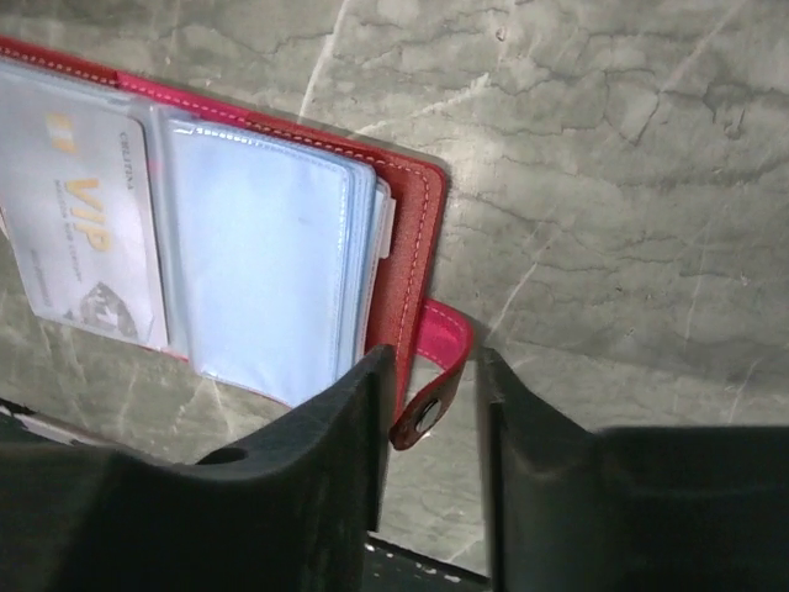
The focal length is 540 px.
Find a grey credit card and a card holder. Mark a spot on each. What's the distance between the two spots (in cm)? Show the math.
Grey credit card: pixel (59, 126), depth ≈ 15.8 cm
Card holder: pixel (412, 323), depth ≈ 16.5 cm
Gap in the image plane ≈ 12.1 cm
Depth gap = 16.5 - 15.8 = 0.7 cm
Distance = √(gap in the image plane² + depth gap²) = √(12.1² + 0.7²) = 12.1 cm
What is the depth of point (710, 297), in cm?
13.8
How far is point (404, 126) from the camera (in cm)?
13.8
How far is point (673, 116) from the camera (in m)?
0.12
